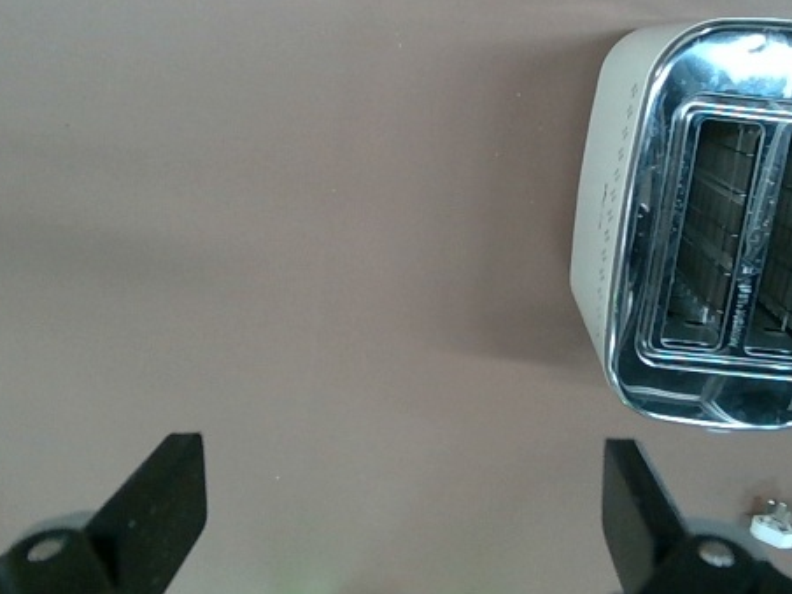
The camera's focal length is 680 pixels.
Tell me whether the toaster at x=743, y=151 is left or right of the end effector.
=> right
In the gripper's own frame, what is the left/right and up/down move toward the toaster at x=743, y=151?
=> 18.9 cm to the right / 6.4 cm up
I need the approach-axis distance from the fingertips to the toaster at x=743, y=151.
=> about 25.4 cm
